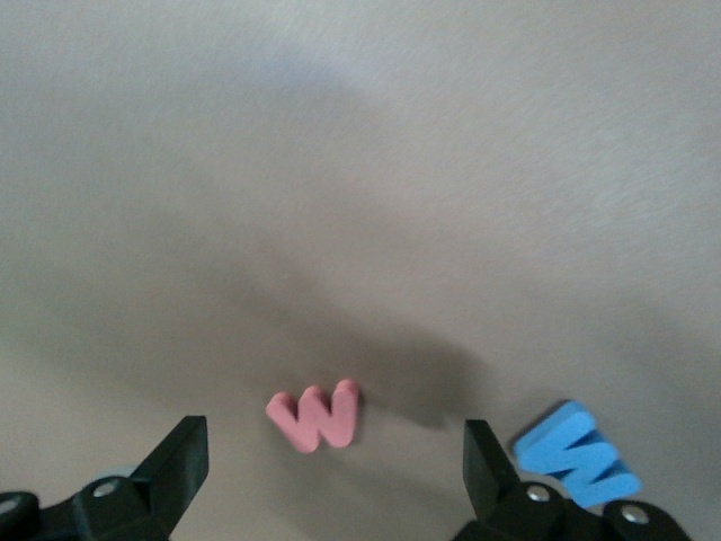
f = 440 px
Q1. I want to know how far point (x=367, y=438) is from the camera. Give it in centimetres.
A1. Around 17.2 cm

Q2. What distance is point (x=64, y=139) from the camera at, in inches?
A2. Around 6.3 in

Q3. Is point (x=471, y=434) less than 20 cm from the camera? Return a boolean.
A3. True

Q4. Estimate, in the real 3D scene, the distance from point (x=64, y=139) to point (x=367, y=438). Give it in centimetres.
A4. Around 16.1 cm

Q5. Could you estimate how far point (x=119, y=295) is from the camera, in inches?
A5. Around 6.8 in

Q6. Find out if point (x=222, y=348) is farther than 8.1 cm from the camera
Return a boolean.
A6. True

